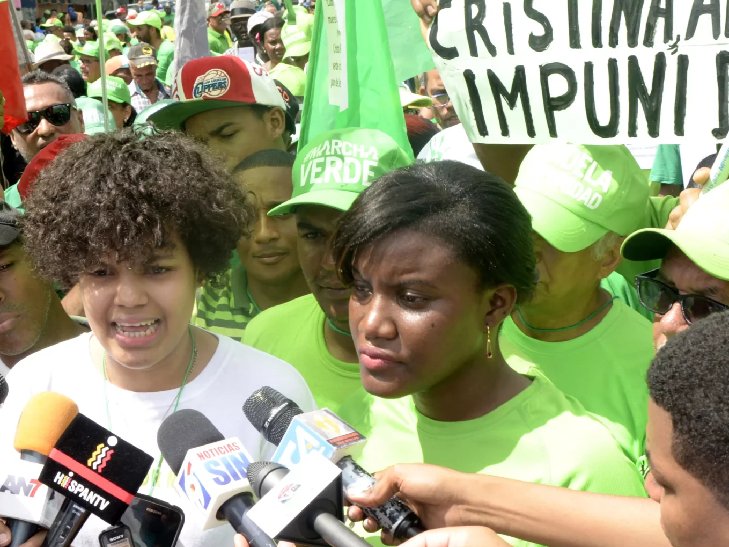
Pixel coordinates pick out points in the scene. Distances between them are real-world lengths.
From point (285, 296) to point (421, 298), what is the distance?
60.2 inches

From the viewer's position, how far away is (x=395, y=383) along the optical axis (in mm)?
2497

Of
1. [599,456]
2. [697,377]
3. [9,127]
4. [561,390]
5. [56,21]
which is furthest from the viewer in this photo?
[56,21]

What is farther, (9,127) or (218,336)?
(9,127)

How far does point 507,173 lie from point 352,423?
6.68 ft

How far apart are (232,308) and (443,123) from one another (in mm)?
5149

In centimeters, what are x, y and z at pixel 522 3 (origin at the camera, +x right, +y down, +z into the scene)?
(51, -88, 342)

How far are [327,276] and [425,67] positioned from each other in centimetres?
260

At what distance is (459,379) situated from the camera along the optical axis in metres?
2.55

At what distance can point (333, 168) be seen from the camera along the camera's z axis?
3.67 meters

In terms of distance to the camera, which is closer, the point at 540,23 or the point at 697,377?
the point at 697,377

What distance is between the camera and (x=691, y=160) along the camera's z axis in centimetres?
557

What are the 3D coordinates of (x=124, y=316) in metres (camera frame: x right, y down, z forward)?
(-0.59, 0.11, 2.49)

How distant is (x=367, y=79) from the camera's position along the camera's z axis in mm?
4277

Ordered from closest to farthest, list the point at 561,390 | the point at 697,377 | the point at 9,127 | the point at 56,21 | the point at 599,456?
the point at 697,377, the point at 599,456, the point at 561,390, the point at 9,127, the point at 56,21

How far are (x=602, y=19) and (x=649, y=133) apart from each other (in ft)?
1.29

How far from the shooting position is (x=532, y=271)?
2734 mm

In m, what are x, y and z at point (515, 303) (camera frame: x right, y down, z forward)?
(0.38, 0.08, 2.70)

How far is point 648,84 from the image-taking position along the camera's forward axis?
3.26 metres

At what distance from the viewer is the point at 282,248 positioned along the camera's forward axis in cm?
391

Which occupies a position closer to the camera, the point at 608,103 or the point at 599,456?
the point at 599,456

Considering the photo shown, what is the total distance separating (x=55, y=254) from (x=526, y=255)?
1.23 meters

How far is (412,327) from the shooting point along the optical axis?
250cm
